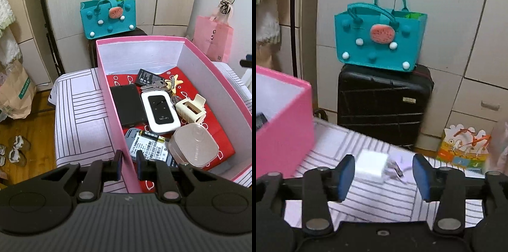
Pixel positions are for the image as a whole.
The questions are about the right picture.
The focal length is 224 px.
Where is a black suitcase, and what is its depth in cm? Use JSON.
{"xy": [383, 106], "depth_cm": 85.3}
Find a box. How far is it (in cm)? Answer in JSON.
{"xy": [278, 130], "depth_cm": 22.5}
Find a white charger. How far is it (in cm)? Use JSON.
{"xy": [372, 166], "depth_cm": 29.3}
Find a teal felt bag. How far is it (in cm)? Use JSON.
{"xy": [380, 40], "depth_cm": 74.1}
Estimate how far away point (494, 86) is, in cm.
93.8
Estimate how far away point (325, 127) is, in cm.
37.0
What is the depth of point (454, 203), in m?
0.07
